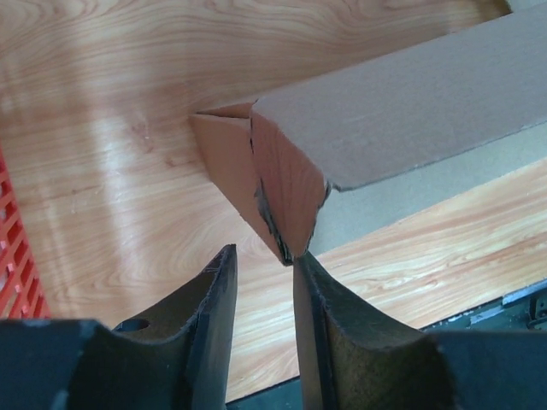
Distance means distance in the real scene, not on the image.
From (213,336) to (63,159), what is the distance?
25.4 cm

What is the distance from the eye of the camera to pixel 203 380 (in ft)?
0.226

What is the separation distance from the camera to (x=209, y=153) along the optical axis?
26.6cm

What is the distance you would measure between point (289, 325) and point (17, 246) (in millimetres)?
255

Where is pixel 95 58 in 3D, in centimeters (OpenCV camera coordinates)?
(-13.0, -10.7, 26.7)

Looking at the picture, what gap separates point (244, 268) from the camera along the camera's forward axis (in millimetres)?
349

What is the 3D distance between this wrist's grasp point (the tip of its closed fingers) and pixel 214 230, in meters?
0.188

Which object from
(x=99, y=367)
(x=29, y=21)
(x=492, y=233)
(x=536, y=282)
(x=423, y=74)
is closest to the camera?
(x=99, y=367)

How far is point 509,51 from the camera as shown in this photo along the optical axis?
15.7 cm

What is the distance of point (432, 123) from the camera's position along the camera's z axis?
0.406 feet

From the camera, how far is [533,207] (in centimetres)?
45.8

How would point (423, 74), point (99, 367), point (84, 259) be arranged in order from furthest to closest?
point (84, 259), point (423, 74), point (99, 367)

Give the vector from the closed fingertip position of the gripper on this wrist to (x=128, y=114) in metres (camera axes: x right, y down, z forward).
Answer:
(-0.108, -0.089, 0.134)

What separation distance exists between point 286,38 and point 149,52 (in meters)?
0.112

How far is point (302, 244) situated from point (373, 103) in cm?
5.8

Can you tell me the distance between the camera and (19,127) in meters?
0.262

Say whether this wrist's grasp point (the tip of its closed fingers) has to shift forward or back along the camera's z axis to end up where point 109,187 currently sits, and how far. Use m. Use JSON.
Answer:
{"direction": "forward", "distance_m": 0.143}

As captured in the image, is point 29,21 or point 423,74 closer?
point 423,74

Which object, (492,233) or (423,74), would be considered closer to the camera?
(423,74)

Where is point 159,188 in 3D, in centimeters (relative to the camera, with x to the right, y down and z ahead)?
(-9.5, -1.4, 30.5)

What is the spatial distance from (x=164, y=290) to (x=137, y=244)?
0.050 meters

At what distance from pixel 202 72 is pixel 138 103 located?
0.182ft

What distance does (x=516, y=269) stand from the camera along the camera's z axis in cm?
47.8

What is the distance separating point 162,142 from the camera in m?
0.297

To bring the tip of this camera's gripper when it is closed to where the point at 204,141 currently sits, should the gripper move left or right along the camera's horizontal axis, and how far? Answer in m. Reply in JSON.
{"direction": "left", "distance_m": 0.047}

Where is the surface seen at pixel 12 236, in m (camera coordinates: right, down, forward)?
(-0.175, 0.021, 0.242)

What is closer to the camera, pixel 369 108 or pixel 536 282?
pixel 369 108
